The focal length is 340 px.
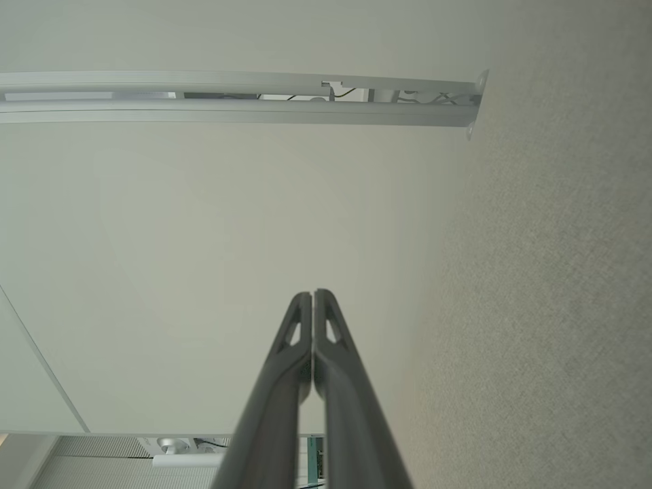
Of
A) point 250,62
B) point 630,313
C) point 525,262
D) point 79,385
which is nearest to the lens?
point 630,313

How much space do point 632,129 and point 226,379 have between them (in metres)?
0.963

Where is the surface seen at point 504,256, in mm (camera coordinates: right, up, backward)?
(134, -9, -257)

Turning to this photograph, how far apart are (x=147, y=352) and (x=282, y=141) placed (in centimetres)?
64.5

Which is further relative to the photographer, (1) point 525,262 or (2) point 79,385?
(2) point 79,385

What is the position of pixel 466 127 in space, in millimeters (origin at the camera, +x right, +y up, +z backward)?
(249, 206, -619)

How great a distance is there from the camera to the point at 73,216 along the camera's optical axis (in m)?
0.650

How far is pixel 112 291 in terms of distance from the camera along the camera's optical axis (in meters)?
0.737

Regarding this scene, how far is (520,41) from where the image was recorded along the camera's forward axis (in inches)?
10.27

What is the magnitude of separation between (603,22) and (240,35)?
1.670 feet

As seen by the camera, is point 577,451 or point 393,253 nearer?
point 577,451

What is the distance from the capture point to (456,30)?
55.3cm

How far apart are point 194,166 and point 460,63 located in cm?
49.8

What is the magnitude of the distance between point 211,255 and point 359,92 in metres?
0.439

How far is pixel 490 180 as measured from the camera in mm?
292

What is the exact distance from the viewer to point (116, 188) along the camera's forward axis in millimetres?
635

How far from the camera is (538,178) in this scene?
0.226 meters

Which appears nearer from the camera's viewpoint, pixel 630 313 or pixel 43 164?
pixel 630 313

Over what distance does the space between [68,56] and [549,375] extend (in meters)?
0.763

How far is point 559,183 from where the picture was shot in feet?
0.673

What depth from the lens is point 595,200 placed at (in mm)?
178

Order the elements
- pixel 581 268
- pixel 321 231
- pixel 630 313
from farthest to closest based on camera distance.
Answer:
pixel 321 231
pixel 581 268
pixel 630 313

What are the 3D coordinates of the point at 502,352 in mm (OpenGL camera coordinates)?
(132, -81, -249)
